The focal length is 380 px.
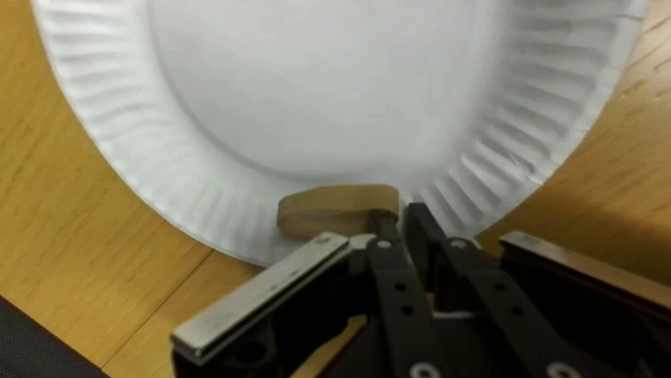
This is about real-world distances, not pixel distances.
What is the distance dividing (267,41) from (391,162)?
7.5 cm

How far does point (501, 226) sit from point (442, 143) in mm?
49

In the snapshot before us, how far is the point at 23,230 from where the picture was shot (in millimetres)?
232

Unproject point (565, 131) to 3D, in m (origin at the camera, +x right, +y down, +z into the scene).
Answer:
(0.087, -0.022, 0.146)

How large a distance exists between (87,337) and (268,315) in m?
0.237

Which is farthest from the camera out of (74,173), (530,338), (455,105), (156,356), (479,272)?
(156,356)

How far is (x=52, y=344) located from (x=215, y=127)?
22.2cm

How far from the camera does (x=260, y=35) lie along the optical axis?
16.3 cm

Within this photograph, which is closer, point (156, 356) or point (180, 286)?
point (180, 286)

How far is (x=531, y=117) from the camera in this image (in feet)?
0.496

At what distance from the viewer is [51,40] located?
0.508 feet

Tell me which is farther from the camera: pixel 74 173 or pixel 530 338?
pixel 74 173

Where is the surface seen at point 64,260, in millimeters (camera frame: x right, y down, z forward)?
(-166, 44, 236)

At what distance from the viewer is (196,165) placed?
184mm

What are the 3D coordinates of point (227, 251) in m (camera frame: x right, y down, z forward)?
(-0.051, 0.029, 0.182)

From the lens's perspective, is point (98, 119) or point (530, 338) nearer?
point (530, 338)

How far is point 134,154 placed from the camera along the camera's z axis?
17.4 centimetres

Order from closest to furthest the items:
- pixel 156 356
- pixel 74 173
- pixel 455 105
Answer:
1. pixel 455 105
2. pixel 74 173
3. pixel 156 356

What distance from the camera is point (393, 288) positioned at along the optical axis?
0.094 m

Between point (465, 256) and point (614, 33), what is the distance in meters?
0.095

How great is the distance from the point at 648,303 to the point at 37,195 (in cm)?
27.7

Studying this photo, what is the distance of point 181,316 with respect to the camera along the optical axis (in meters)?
0.238

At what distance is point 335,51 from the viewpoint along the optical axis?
161 mm
